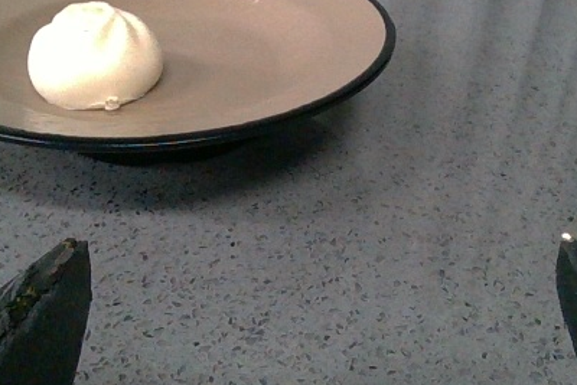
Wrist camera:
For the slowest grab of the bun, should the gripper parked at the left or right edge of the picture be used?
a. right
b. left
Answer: a
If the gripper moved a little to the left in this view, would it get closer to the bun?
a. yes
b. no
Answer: a
